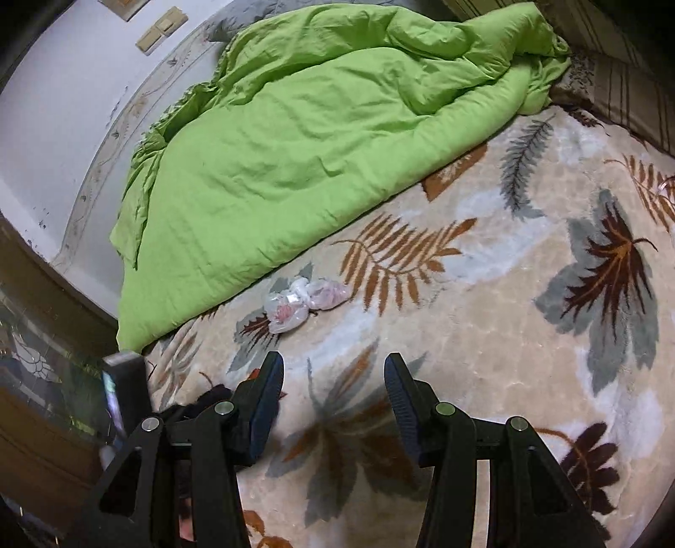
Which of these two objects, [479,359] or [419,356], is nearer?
[479,359]

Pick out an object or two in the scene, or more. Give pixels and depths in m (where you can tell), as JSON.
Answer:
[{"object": "white wall", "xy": [51, 118]}, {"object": "rumpled green quilt", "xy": [295, 148], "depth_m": 0.369}]

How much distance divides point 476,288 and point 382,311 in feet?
0.287

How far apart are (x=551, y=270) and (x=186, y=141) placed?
0.650m

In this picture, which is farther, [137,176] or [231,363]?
[137,176]

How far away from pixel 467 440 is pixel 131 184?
76.6 centimetres

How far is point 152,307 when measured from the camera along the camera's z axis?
17.91 inches

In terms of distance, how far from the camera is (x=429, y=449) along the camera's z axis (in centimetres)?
6.4

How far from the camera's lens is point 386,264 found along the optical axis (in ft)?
0.875

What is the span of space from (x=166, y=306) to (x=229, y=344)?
0.214m

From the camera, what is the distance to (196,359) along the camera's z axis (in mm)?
372

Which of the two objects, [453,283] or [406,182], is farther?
[406,182]

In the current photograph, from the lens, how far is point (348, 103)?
35.0 cm

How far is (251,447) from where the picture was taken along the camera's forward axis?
0.217 ft

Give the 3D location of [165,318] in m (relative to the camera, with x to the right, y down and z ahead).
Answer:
(-0.347, 0.056, 0.454)

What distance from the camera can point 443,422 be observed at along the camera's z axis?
6.9 centimetres

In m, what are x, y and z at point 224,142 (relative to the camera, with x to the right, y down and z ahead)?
(-0.210, -0.286, 0.408)

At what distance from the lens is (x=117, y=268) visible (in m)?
0.807
